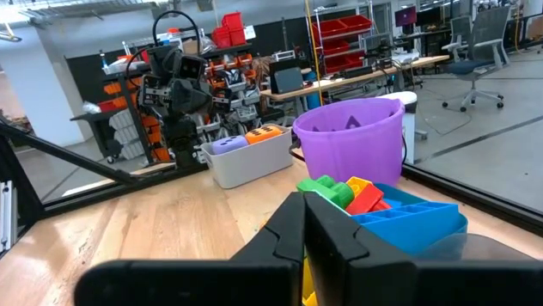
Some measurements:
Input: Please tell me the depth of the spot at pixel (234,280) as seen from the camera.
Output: 0.03 meters
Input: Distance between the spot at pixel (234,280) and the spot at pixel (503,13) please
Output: 4.39 meters
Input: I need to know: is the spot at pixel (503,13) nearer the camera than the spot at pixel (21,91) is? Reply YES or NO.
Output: YES
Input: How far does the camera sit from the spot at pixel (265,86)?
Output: 2.71 meters
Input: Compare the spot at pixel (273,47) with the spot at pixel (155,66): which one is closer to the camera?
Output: the spot at pixel (155,66)
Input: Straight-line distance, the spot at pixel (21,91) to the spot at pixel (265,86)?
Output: 4.37 meters
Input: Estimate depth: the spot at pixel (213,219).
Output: 0.49 meters
